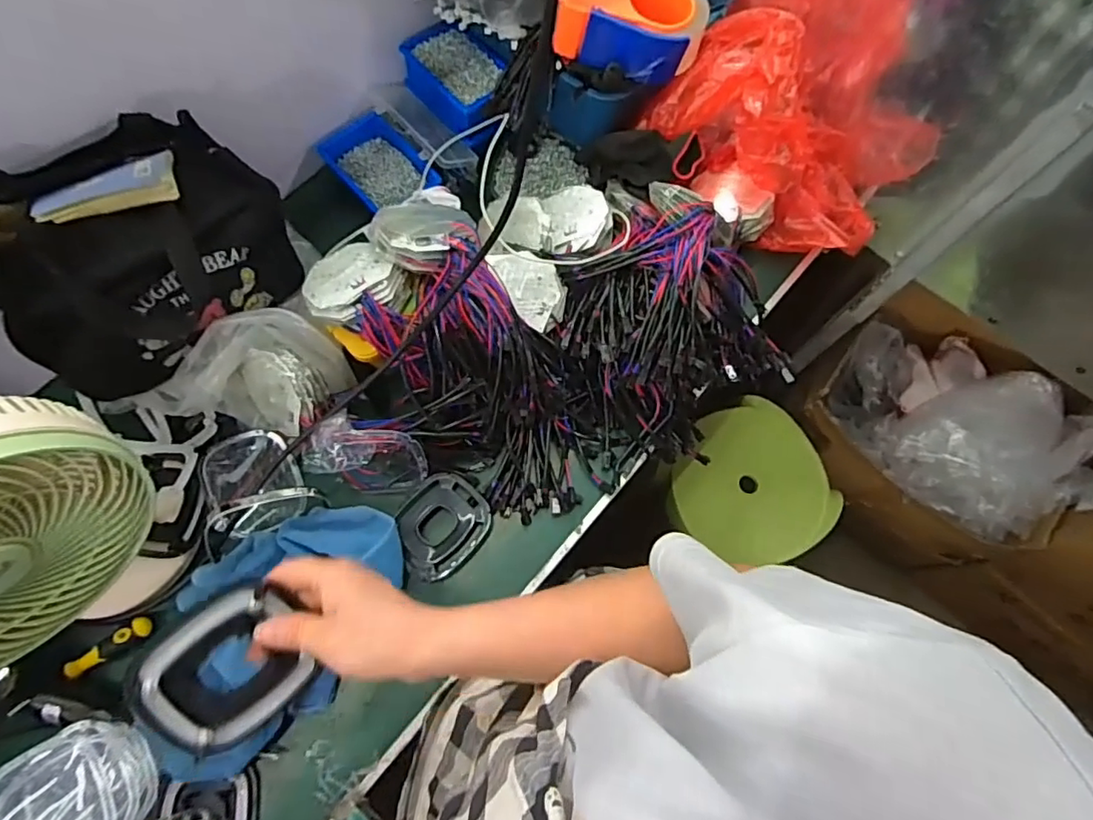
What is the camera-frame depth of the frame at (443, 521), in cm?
65.1
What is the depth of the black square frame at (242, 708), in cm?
38.3
